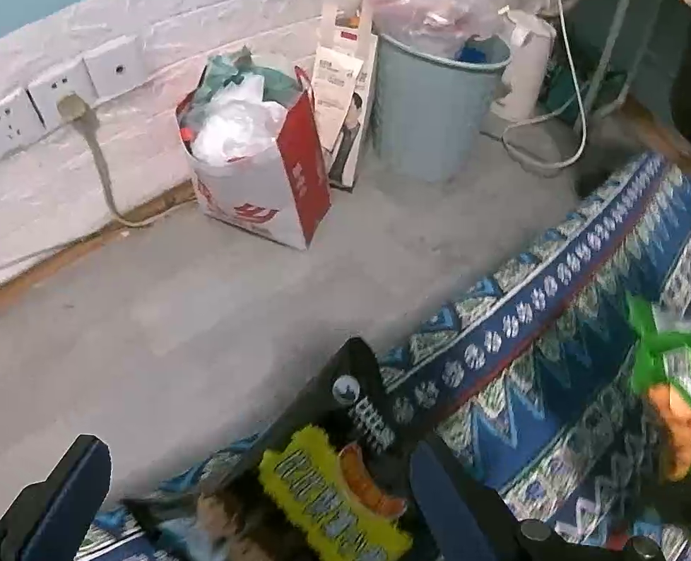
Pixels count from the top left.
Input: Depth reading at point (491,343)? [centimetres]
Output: Approx. 20.1 cm
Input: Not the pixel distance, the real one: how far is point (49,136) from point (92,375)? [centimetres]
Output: Approx. 36.2 cm
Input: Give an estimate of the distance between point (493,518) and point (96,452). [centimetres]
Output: Approx. 9.3 cm
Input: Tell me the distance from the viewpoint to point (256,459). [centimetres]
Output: Approx. 13.1 cm
